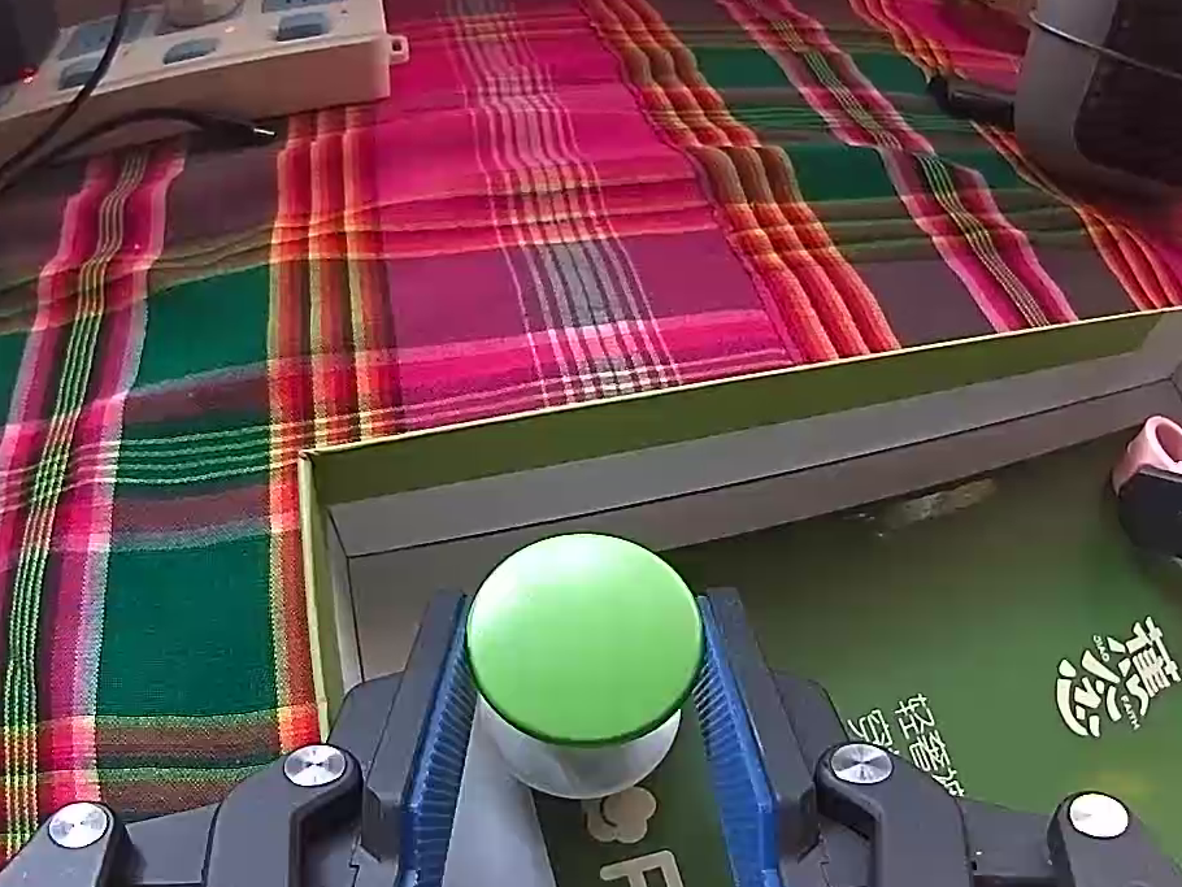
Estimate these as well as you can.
To slip past the power strip without contact, should the gripper travel along the left or right part of the frame?
A) left
B) right
B)
From the camera's viewpoint, on which side of the power strip is the green-capped white jar not located: left or right?
A) right
B) left
B)
A shout from the camera bounces off each object. Which of the green-capped white jar or the power strip sends its echo back quicker?
A) the power strip
B) the green-capped white jar
B)
Cutting a taut straight cable from the camera to each object, which object, the power strip or the green-capped white jar, gets the longer cable?
A) the power strip
B) the green-capped white jar
A)
